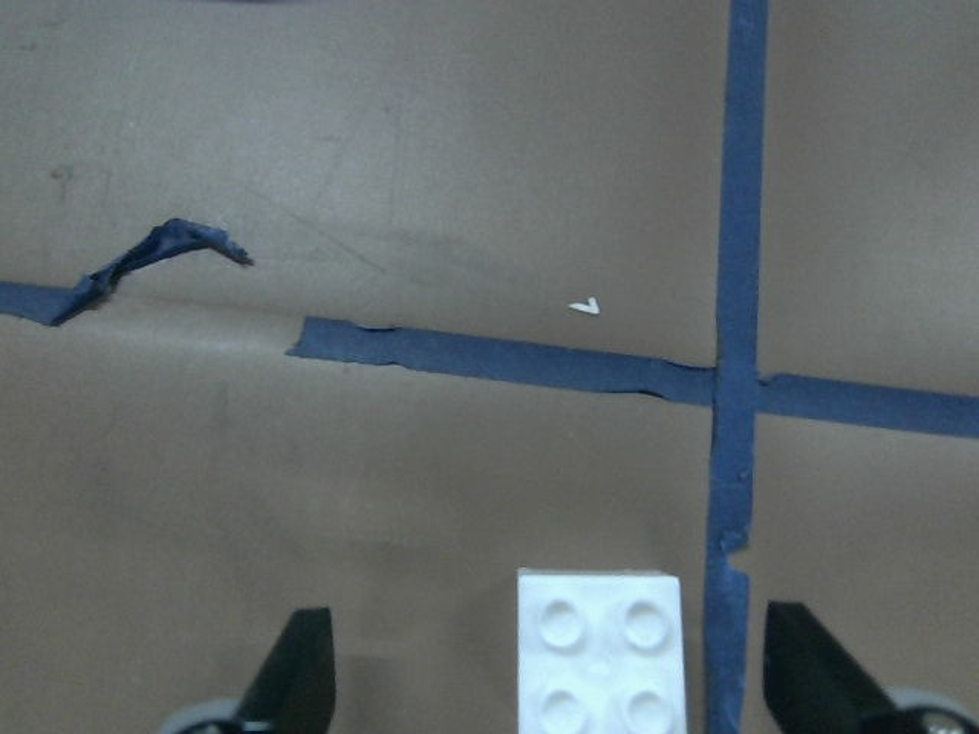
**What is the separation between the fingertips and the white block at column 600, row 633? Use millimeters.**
26

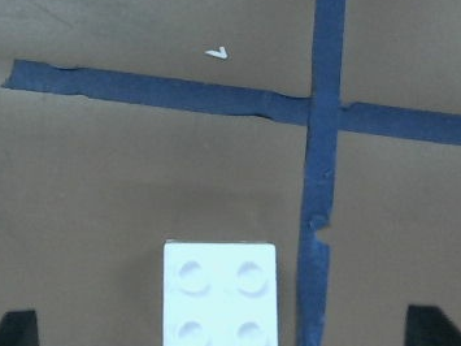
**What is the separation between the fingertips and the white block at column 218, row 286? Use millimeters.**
10

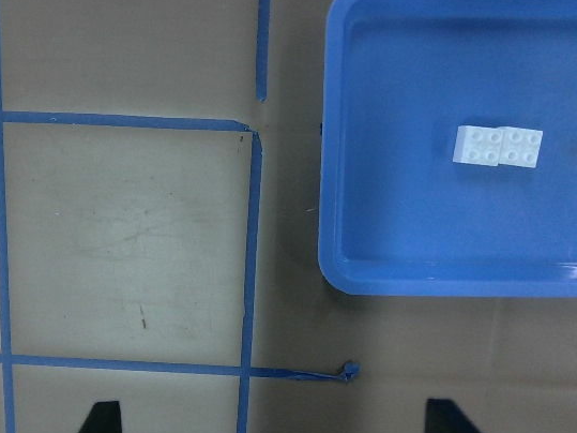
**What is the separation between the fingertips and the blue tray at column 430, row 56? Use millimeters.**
378

